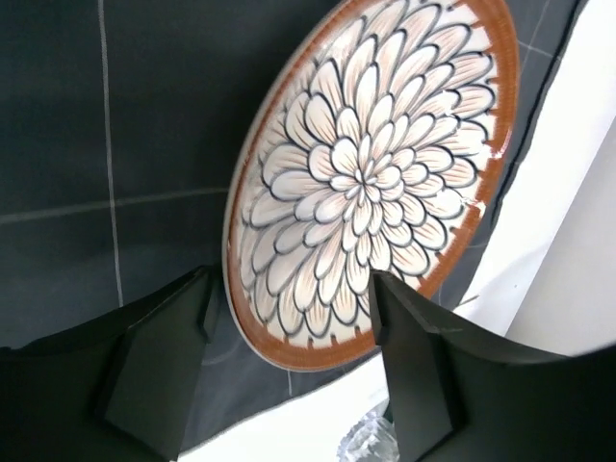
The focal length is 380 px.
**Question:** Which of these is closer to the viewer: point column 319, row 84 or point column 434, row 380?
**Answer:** point column 434, row 380

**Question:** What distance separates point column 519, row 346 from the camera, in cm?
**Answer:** 7.5 cm

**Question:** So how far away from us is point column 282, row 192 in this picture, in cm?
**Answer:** 17.5 cm

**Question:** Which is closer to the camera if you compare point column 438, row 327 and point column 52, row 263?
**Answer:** point column 438, row 327

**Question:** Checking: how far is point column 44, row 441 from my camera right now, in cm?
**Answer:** 6.1 cm

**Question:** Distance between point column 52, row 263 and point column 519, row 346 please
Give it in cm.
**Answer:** 14.3 cm

